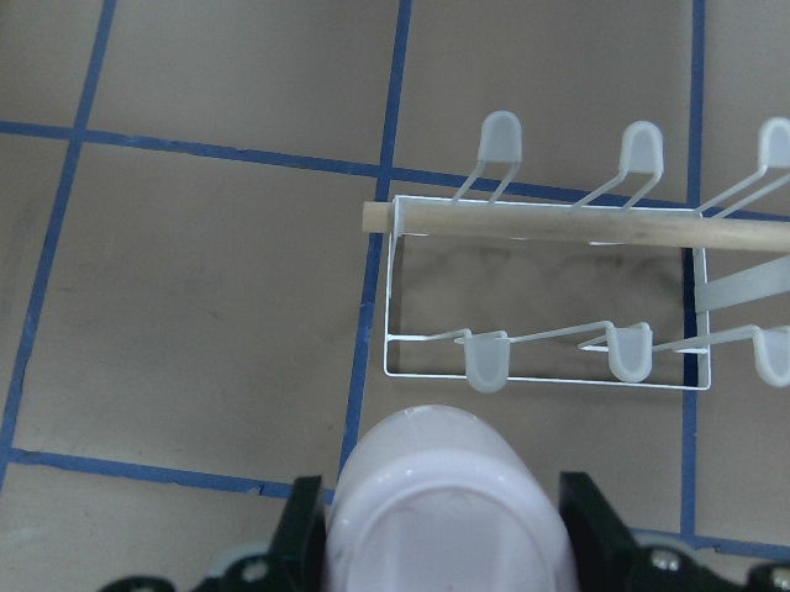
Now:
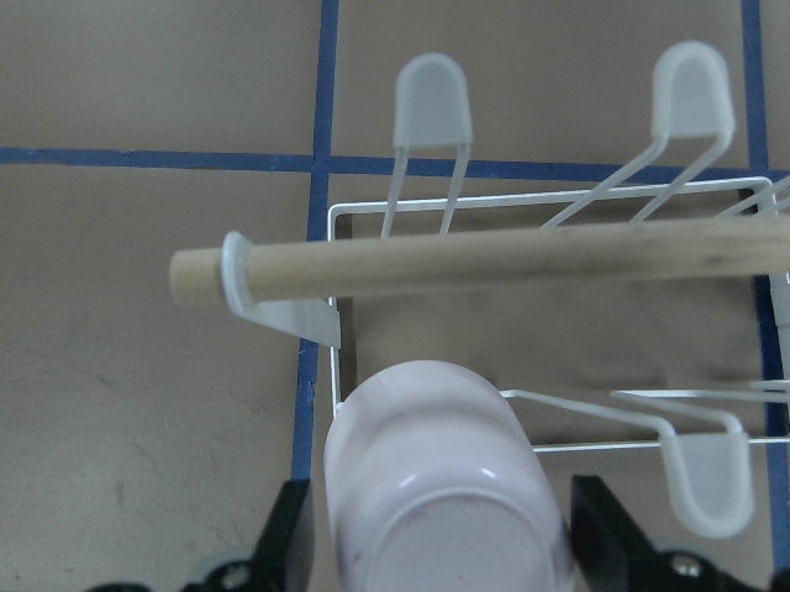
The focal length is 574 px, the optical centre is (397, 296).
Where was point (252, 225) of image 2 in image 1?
[332, 211]
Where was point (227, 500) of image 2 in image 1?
[301, 406]
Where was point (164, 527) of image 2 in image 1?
[253, 422]
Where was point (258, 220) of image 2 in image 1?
[336, 207]
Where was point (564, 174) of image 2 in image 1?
[558, 195]
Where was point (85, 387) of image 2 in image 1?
[200, 318]
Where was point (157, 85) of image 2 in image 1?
[267, 103]
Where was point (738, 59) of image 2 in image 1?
[684, 126]
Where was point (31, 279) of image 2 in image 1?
[162, 235]
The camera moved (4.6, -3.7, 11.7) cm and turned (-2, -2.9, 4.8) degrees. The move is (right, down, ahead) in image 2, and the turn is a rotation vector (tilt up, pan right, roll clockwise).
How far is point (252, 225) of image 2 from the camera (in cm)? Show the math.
In image 1: (332, 211)
Lens distortion: small
Corrected for the turn = (332, 211) rotated by (2, 2.9, -4.8) degrees = (353, 195)
Disparity in x = 353 - 252 = 101 px
Pixels from centre = 353 - 397 = -44 px
Depth = (focal length * move right - pixels from centre * move ahead) / disparity = (574 * 4.6 - (-44) * 11.7) / 101 = (2640.4 - (-514.8)) / 101 = 3155.2 / 101 = 31.2 cm
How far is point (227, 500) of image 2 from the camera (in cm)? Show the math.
In image 1: (301, 406)
Lens distortion: small
Corrected for the turn = (301, 406) rotated by (2, 2.9, -4.8) degrees = (340, 391)
Disparity in x = 340 - 227 = 113 px
Pixels from centre = 340 - 397 = -57 px
Depth = (focal length * move right - pixels from centre * move ahead) / disparity = (574 * 4.6 - (-57) * 11.7) / 113 = (2640.4 - (-666.9)) / 113 = 3307.3 / 113 = 29.3 cm
